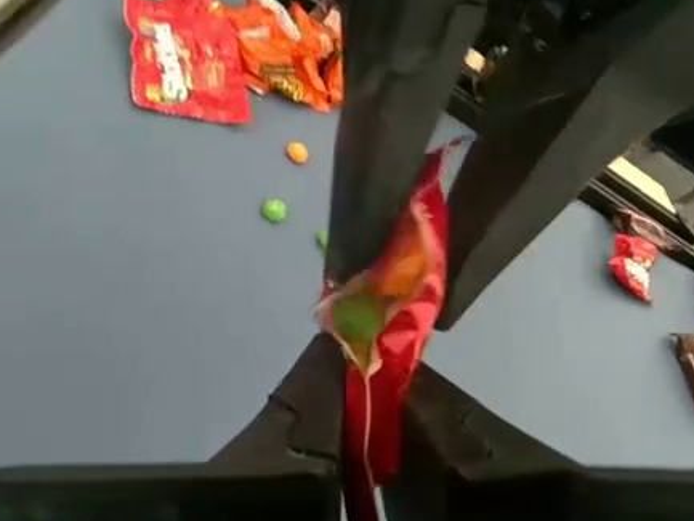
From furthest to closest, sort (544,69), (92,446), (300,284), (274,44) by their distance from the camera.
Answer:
(274,44) > (300,284) > (92,446) > (544,69)

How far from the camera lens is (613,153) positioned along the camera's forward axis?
9.8 cm

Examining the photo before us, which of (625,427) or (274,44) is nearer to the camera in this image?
(274,44)

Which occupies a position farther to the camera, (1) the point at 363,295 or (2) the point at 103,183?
(2) the point at 103,183

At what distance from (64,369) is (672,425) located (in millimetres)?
453

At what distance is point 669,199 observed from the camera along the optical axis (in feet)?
2.45

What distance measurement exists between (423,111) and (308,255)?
21.7 cm

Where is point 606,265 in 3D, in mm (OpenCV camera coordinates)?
(253, 5, 525)

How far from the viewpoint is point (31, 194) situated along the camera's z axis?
0.728 ft

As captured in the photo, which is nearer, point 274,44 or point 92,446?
point 92,446

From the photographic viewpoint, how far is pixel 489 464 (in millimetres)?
59

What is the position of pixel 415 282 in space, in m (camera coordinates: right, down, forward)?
(0.011, 0.004, 0.086)

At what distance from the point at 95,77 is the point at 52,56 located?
0.02 m

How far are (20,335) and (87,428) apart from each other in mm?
45

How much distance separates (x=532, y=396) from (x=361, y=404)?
301 mm

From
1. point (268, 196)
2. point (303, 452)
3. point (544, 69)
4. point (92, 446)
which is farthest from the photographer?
point (268, 196)

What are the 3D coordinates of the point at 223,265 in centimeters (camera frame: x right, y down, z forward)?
(-6.4, 0.2, 26.3)

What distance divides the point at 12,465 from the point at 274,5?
0.34 metres

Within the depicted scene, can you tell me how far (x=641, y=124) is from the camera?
0.320 feet

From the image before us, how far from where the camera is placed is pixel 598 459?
354mm

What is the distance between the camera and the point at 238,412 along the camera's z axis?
0.23m

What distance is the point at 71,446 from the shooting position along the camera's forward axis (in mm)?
180

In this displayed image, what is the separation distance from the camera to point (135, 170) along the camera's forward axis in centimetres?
26.2
